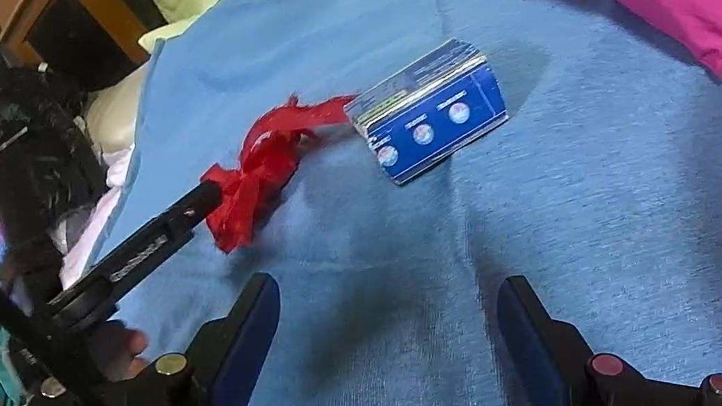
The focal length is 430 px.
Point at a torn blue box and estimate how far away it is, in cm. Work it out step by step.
Position in the image: (432, 112)
Endpoints: (369, 148), (492, 70)
Size in the image = √((492 − 369)² + (148 − 70)²) = 146 px
True size ≈ 8.6 cm
Depth = focal length × true size / size in the image = 430 × 8.6 / 146 = 25.3 cm
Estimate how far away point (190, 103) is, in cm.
58.0
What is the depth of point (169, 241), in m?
0.195
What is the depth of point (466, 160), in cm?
24.1
